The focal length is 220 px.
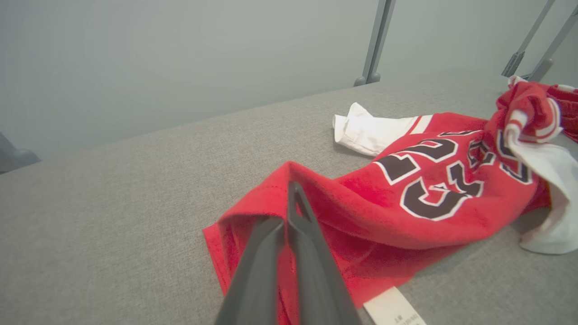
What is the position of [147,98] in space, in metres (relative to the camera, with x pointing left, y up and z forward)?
(0.319, 0.133, 0.500)

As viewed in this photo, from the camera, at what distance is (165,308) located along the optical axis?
0.451 ft

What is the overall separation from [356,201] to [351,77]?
0.69 metres

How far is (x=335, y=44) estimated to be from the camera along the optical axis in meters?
0.62

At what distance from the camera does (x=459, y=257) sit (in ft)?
0.53

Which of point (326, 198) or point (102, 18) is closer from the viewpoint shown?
point (326, 198)

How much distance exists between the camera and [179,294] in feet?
0.47

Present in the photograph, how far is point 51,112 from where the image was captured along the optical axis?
0.43 m

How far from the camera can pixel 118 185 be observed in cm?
22.0

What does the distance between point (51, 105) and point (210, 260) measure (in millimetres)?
531

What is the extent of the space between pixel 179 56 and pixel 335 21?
0.40 metres

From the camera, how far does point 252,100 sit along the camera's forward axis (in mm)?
620

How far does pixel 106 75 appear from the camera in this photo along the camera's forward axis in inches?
17.25

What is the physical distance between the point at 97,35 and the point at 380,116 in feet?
1.69

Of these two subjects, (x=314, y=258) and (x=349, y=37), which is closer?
(x=314, y=258)

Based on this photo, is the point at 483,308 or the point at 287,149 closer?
the point at 483,308

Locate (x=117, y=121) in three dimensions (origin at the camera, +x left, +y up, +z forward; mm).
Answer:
(392, 83, 502)

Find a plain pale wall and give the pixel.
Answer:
[180,54]
